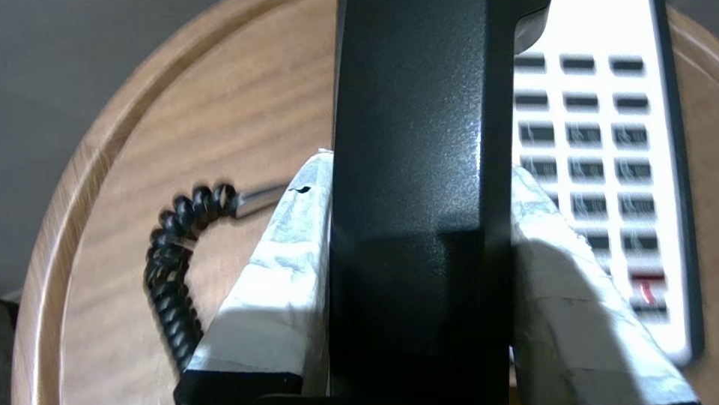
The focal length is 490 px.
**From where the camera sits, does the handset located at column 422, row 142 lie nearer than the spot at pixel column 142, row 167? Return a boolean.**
True

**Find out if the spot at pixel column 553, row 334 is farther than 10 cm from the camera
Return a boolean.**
False

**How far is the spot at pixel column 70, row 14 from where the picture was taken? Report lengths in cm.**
36.3

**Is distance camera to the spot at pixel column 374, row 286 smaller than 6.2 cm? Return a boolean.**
False

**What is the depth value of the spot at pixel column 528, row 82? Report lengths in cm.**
21.8

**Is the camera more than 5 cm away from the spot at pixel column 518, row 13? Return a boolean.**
True

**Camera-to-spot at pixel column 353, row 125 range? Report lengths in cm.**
9.5

